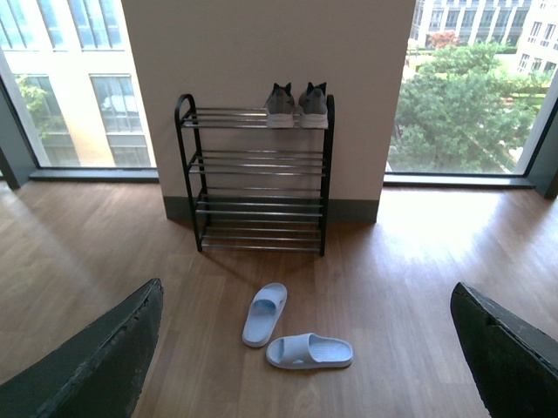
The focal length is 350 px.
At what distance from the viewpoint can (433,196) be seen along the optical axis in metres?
1.604

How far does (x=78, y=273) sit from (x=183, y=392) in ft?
2.029

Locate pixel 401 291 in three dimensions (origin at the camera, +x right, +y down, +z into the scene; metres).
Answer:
(0.391, 0.250, 1.107)

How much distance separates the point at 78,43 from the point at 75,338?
6.087ft

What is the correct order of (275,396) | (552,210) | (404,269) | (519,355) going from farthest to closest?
(552,210) > (404,269) > (275,396) > (519,355)

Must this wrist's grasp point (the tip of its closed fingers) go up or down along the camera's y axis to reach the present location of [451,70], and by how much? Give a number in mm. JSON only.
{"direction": "up", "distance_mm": 649}

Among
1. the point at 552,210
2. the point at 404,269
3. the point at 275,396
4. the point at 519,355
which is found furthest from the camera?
the point at 552,210

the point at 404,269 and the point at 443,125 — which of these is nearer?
the point at 404,269

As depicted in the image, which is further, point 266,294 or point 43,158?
point 43,158

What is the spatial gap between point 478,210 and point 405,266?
561 mm

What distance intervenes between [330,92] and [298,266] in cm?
59.7

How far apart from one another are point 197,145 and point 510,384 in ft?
4.267

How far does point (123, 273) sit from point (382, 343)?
0.862m

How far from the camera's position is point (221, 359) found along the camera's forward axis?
2.987ft

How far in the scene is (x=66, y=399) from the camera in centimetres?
6.0

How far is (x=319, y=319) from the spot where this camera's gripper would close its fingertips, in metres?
0.963

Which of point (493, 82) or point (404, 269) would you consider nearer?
point (404, 269)

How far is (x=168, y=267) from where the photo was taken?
1.188 meters

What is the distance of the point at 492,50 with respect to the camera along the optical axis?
1.455 metres

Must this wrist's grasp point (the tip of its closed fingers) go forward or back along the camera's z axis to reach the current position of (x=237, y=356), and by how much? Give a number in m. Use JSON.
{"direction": "forward", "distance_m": 0.814}

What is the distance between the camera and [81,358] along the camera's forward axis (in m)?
0.067

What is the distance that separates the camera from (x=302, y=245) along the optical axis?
4.233 ft

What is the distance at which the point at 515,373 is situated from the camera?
0.248 ft

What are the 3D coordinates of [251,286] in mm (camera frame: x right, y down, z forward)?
(-88, 234, 1113)

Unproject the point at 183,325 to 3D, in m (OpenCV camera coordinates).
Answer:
(-0.274, 0.322, 0.993)

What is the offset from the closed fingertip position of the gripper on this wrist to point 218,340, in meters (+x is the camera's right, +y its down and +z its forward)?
(-0.175, 0.329, 0.851)

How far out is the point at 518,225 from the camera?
1.413 metres
